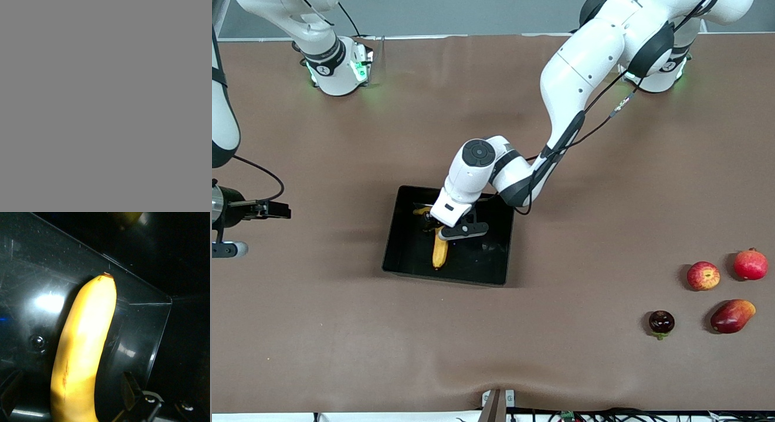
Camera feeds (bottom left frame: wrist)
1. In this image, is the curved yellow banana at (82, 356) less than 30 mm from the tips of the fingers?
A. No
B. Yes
A
